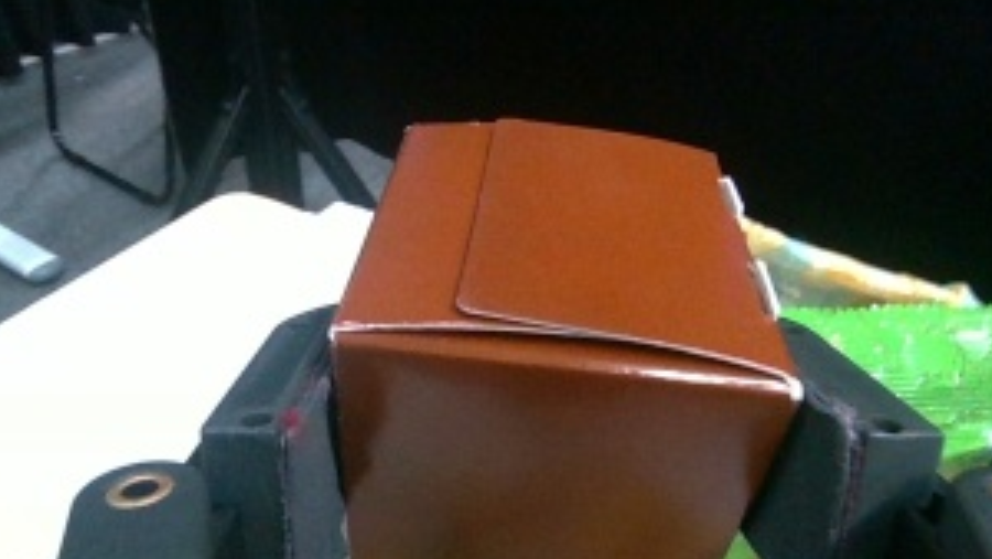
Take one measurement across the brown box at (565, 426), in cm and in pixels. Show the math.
True size ~ 5.1 cm
Edge pixels: (343, 430), (789, 422)
Size in the image = sqrt((789 - 343)**2 + (430 - 422)**2) = 446 px
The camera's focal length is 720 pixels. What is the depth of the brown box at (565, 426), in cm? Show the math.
Depth = focal length * true size / size in the image = 720 * 5.1 / 446 = 8.2 cm
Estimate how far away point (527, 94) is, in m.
1.160
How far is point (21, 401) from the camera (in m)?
0.327
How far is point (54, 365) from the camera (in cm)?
34.8
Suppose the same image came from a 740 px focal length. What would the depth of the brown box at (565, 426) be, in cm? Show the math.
Depth = focal length * true size / size in the image = 740 * 5.1 / 446 = 8.5 cm
